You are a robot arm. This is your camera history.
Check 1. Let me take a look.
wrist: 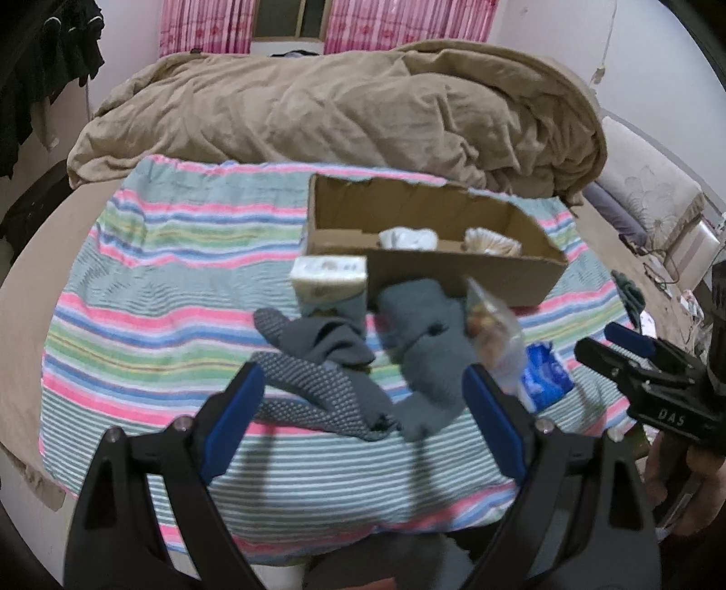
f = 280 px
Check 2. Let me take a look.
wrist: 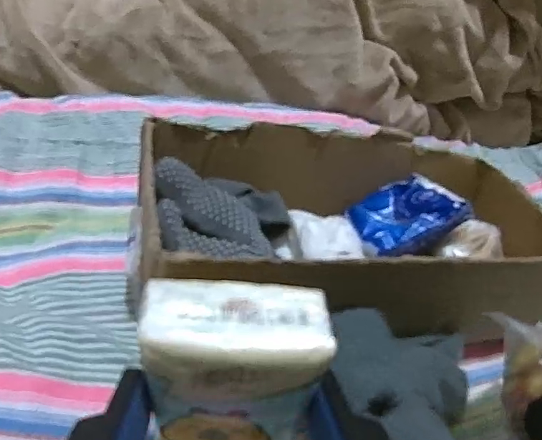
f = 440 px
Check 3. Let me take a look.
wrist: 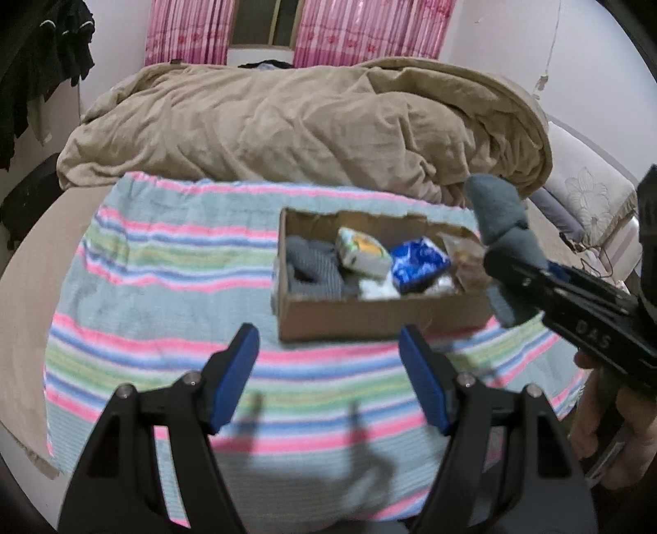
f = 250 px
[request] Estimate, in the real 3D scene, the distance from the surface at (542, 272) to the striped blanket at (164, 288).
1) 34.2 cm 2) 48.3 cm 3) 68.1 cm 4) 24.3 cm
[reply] 1) 34.2 cm
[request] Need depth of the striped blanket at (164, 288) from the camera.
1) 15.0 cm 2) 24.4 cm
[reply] 2) 24.4 cm
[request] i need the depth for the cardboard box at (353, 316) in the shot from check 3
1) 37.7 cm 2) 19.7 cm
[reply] 2) 19.7 cm
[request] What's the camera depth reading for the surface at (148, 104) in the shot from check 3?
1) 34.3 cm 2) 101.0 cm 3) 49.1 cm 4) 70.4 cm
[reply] 1) 34.3 cm
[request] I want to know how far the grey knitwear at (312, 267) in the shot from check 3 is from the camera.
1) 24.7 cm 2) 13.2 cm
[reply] 1) 24.7 cm
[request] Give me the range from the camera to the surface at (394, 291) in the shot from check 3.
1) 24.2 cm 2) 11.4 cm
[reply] 1) 24.2 cm
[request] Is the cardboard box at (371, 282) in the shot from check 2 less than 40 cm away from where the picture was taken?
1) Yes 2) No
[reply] 1) Yes
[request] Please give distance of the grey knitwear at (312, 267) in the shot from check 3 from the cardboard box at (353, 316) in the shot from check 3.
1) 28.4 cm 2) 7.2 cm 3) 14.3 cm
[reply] 2) 7.2 cm
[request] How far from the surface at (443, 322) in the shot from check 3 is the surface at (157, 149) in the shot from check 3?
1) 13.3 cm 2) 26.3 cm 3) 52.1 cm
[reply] 3) 52.1 cm
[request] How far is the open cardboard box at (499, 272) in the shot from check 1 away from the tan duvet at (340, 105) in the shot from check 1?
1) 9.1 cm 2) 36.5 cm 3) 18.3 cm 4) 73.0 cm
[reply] 2) 36.5 cm
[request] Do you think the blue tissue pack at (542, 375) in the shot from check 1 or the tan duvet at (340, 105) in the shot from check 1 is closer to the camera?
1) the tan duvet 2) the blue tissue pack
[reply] 2) the blue tissue pack
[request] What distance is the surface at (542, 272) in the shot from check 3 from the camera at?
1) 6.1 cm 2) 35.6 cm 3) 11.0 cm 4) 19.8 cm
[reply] 3) 11.0 cm
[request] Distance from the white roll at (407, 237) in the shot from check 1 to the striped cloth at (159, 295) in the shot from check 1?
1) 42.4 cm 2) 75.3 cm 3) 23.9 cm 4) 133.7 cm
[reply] 3) 23.9 cm
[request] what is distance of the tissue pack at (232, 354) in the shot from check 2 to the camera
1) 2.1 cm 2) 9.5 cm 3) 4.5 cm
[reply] 2) 9.5 cm
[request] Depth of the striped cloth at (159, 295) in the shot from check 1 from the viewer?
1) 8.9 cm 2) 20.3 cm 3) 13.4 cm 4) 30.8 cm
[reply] 2) 20.3 cm
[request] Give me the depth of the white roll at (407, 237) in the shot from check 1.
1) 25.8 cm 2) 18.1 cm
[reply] 1) 25.8 cm
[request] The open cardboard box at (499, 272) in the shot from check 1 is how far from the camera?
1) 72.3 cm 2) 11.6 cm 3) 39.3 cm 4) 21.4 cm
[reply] 4) 21.4 cm
